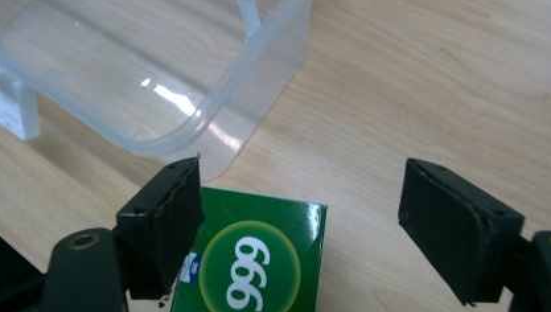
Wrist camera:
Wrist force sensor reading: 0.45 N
Prompt: Estimate the camera's range to point (x=375, y=17). [centimeters]
Response: approximately 29 cm

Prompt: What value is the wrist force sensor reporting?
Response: 0.45 N

Prompt: Quick one: point (x=142, y=160) nearer the lens than the carton at (x=251, y=257)?
Response: no

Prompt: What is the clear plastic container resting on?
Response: The clear plastic container is resting on a light wood-grain surface.

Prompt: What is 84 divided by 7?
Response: 12

Prompt: Can you measure the carton at (x=251, y=257) to point (x=375, y=17) (centimeters)?
Response: approximately 26 cm

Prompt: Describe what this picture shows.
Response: A black gripper's two fingers are above a light wooden surface that holds a shiny green box with white digits on it and an empty clear plastic container.

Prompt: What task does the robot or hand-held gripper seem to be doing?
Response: Probably picking up the green box

Prompt: How far is point (x=424, y=169) located from point (x=142, y=160) (centimeters)?
Response: approximately 24 cm

